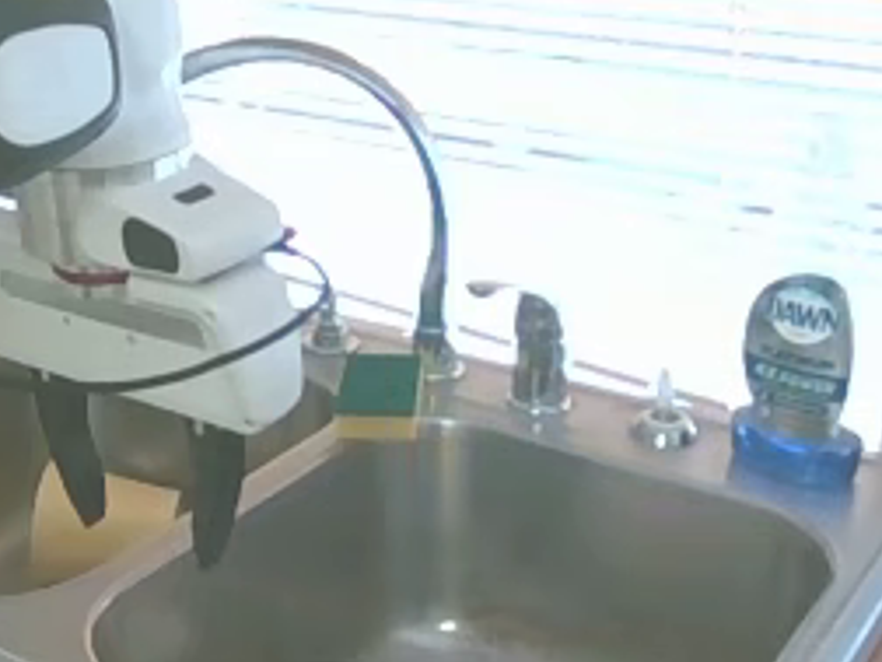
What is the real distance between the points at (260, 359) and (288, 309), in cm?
2.9
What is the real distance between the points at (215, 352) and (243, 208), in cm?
6.8
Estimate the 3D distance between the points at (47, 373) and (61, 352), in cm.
3.1
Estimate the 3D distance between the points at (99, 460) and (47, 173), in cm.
23.7
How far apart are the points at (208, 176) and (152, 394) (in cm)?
11.0
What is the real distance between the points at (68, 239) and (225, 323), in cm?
8.5
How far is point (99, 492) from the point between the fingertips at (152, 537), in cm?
4.3
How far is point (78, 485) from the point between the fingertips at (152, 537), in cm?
5.0
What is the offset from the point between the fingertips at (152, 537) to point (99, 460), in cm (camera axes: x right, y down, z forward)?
-3.1, -4.2, 0.9
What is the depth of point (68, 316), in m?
0.692
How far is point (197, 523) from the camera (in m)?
0.706
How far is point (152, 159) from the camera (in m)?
0.625
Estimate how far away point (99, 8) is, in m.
0.562
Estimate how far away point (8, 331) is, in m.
0.726
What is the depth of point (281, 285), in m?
0.644
